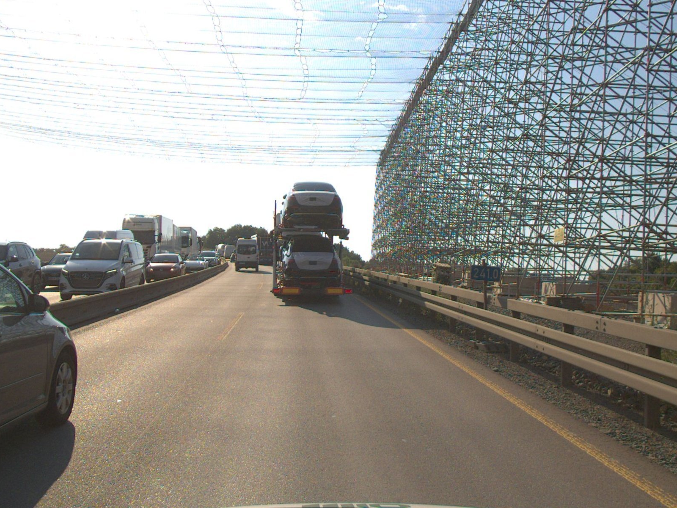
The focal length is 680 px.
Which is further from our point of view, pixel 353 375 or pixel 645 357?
pixel 353 375

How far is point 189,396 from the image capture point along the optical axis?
7241 millimetres

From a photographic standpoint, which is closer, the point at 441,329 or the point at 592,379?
the point at 592,379

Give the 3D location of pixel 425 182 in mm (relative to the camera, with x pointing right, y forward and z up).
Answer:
(7328, 57573, 5705)

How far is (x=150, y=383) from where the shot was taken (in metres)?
7.94

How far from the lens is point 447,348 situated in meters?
11.4

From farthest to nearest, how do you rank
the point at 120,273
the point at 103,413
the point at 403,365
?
the point at 120,273, the point at 403,365, the point at 103,413

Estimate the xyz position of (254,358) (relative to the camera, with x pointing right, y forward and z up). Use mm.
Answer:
(-1248, 10068, -1475)

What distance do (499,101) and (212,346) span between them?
28658 millimetres

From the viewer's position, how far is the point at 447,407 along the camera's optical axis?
7.15 meters

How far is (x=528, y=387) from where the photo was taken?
8174 mm

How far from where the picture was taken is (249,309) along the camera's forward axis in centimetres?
1893

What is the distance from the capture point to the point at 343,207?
2096cm

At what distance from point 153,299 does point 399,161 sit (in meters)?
51.5

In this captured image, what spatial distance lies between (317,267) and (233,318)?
16.9 ft

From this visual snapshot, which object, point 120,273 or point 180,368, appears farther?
point 120,273

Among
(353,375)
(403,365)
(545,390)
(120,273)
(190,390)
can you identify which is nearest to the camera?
(190,390)

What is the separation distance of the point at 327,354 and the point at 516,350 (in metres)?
2.89

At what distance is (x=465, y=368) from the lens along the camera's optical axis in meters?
9.45

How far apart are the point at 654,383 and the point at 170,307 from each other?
15.2 m

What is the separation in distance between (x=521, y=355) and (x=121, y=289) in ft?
38.7

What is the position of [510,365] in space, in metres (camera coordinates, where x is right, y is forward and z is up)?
(2.43, 9.72, -1.50)

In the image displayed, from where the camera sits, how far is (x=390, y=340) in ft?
40.6
